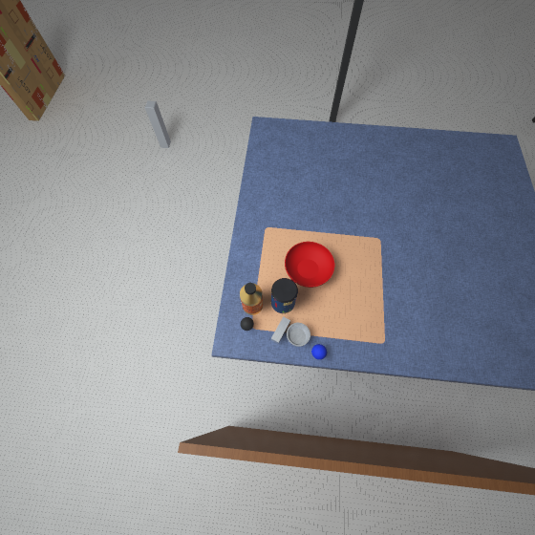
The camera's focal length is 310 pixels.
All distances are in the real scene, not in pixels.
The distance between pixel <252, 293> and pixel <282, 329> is 16 cm.
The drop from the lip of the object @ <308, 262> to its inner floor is 4 cm.
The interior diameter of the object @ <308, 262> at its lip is 15 cm.
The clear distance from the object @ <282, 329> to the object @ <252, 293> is 7 cm.
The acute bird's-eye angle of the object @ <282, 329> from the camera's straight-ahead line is 29°.
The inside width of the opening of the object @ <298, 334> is 6 cm.
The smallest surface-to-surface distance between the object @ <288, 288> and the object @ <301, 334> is 4 cm.
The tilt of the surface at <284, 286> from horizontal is 0°.
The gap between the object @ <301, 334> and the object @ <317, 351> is 2 cm.
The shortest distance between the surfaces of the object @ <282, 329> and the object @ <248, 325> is 6 cm.
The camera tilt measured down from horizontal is 65°.
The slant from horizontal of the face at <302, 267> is 2°.
